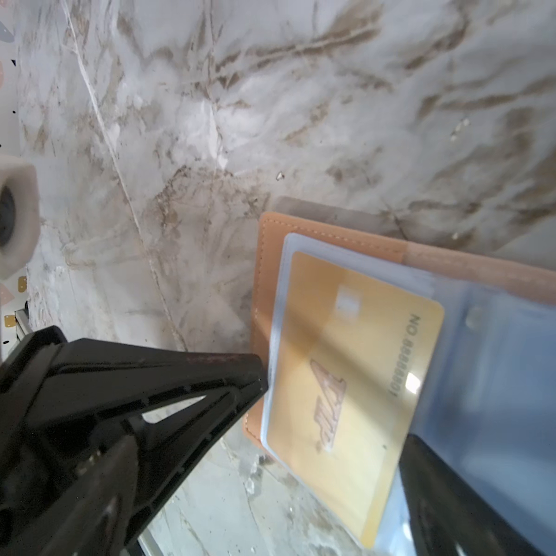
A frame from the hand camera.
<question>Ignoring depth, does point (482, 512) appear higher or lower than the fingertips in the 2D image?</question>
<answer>lower</answer>
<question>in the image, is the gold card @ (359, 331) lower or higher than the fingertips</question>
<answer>higher</answer>
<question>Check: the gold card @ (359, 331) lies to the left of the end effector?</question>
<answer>no</answer>
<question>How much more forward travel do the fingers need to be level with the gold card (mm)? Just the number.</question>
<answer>19</answer>
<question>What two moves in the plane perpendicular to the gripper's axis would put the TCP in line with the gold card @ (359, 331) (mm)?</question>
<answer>30 right, 28 up</answer>
